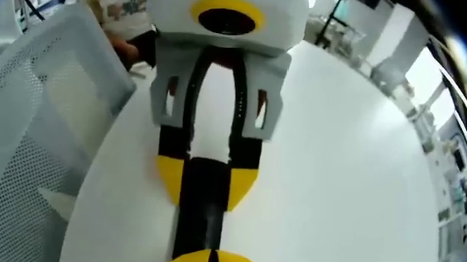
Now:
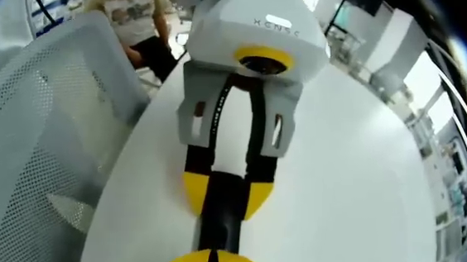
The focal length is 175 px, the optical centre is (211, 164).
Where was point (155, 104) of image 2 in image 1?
[138, 92]
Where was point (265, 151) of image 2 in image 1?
[247, 132]
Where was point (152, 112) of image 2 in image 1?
[135, 100]
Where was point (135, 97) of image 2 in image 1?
[121, 88]
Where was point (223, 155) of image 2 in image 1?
[207, 142]
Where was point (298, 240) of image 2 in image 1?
[288, 234]
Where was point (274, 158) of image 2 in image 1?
[258, 140]
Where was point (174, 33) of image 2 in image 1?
hidden
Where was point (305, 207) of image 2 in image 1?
[296, 199]
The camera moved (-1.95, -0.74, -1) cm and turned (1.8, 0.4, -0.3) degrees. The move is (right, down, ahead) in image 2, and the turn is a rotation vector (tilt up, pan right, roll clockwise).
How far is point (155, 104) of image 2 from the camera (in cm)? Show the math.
In image 1: (138, 92)
Lens distortion: too large to triangulate
Depth ≈ 22.7 cm
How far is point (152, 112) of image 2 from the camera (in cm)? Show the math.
In image 1: (135, 100)
Lens distortion: too large to triangulate
Depth ≈ 22.0 cm
